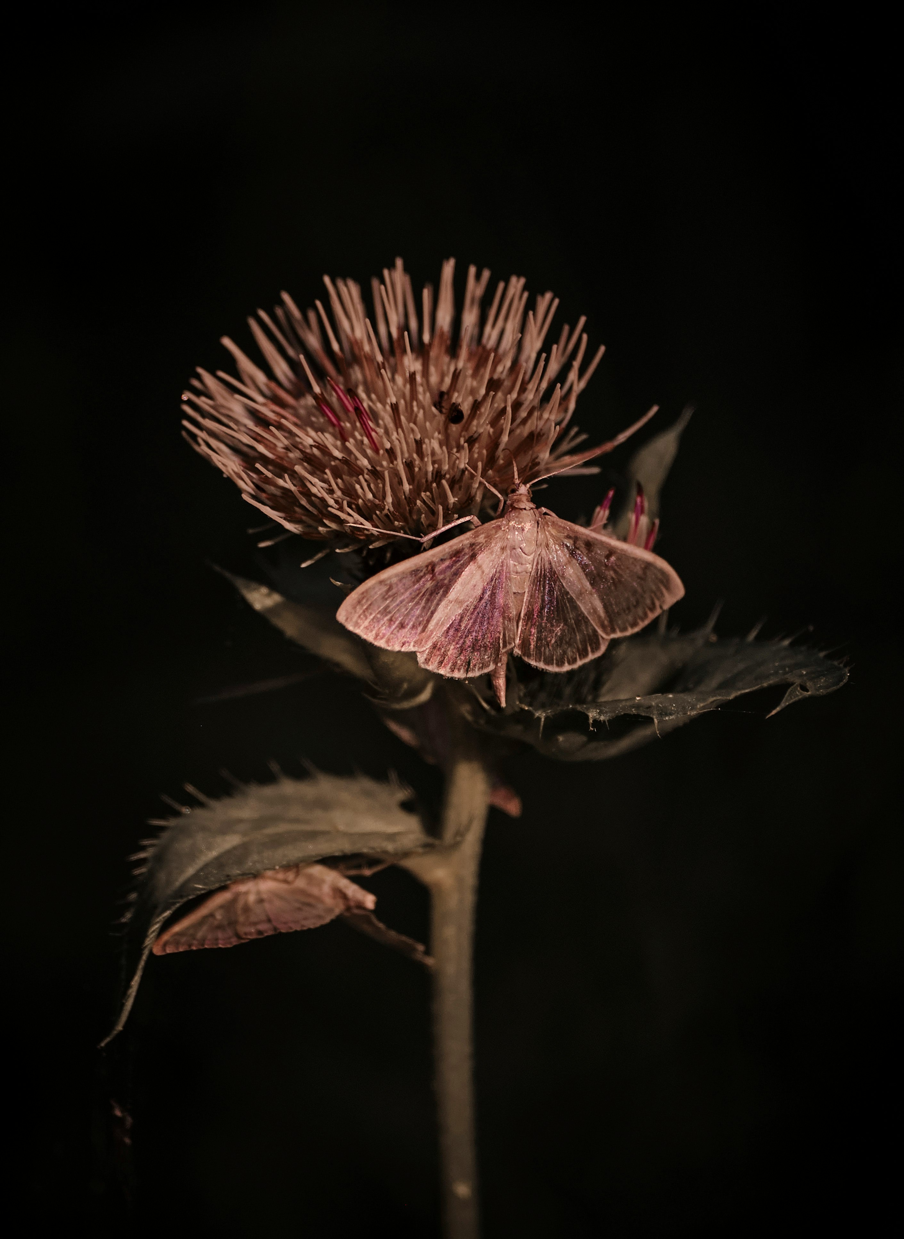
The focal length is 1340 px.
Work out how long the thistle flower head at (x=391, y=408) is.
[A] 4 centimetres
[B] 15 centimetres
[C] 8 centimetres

A

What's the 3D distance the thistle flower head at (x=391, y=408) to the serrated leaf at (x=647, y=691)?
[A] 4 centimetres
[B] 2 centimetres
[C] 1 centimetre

A

